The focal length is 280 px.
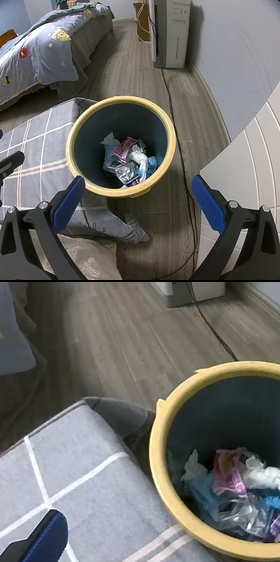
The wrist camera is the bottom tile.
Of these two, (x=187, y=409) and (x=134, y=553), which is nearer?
(x=134, y=553)

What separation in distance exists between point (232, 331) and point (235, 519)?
2.079 feet

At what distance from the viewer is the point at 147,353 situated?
82.2 cm

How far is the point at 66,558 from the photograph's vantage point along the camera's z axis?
0.288 meters

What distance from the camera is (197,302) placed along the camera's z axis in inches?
37.53

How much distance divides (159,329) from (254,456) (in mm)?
576

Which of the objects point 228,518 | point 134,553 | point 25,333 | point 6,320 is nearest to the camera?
point 134,553

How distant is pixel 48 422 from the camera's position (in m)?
0.410

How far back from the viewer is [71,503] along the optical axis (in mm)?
327

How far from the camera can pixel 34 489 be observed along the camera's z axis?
34.9cm

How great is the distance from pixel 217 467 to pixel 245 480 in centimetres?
5.5

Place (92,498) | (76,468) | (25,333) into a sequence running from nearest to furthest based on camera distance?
(92,498) < (76,468) < (25,333)

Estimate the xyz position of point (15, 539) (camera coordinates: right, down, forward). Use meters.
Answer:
(-0.164, 0.146, 0.313)

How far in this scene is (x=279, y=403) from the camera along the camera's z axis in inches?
14.91

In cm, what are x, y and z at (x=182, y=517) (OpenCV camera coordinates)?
(3.9, 9.2, 25.6)

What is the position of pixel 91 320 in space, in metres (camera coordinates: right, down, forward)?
(-0.193, -0.382, 1.004)

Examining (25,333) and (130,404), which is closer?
(130,404)

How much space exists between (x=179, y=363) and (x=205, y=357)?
0.251ft

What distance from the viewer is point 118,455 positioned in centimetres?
34.8

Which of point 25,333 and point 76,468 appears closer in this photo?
point 76,468

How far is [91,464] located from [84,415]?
0.082m

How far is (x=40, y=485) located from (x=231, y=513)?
287 mm

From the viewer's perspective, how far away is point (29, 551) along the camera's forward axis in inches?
3.20
